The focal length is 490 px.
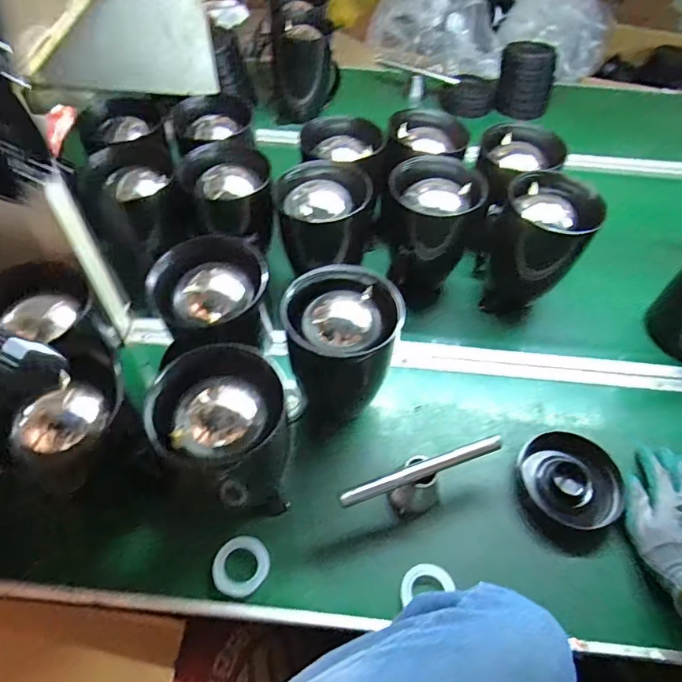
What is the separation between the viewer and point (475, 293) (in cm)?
83.6

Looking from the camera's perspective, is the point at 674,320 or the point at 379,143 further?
the point at 674,320

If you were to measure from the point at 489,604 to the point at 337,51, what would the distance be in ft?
6.592

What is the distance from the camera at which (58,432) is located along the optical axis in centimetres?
47.1

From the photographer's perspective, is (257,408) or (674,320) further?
(674,320)

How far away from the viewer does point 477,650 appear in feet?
1.269

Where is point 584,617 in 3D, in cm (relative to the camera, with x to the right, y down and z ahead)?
(26.1, 29.5, 52.6)

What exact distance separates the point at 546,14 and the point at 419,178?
1391 mm

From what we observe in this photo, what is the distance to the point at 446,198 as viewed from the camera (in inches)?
27.82

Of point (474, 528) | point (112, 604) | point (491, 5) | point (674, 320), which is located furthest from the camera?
point (491, 5)

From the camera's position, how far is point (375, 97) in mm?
1272

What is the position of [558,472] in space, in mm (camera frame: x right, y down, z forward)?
(275, 167, 621)

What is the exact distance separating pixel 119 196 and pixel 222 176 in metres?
0.147

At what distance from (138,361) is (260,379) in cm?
32.4

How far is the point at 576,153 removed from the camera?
4.972 ft

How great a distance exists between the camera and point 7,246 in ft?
1.766

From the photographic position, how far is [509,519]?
0.594 m

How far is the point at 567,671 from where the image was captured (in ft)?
1.309

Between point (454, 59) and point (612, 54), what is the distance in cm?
74.2

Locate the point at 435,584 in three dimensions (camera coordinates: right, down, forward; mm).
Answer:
(104, 266, 537)

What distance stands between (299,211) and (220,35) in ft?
2.164

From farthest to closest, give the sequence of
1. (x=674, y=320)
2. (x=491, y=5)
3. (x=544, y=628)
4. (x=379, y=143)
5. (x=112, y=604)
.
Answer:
(x=491, y=5) > (x=674, y=320) > (x=379, y=143) > (x=112, y=604) > (x=544, y=628)

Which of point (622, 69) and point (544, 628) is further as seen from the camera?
point (622, 69)
